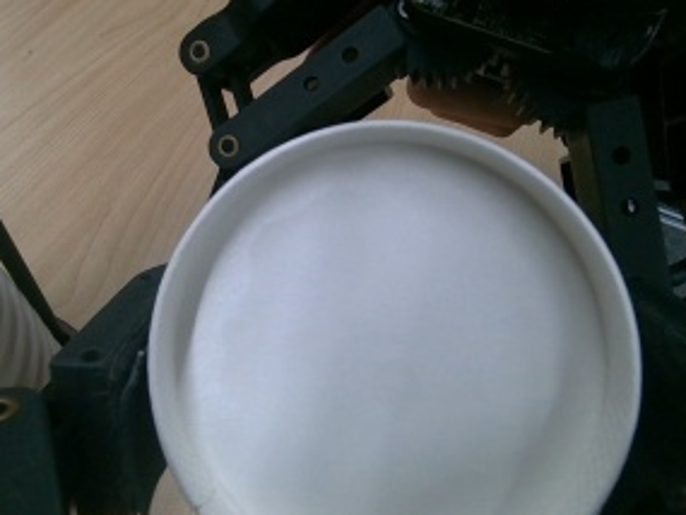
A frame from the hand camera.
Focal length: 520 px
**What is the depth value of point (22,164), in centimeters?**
around 29.1 centimeters

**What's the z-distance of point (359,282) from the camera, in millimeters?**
around 75 millimeters

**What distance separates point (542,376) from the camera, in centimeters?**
around 7.3 centimeters

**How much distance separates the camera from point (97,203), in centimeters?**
around 28.4 centimeters

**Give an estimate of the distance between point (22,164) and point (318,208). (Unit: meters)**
around 0.284 meters

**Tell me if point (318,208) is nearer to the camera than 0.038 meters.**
no

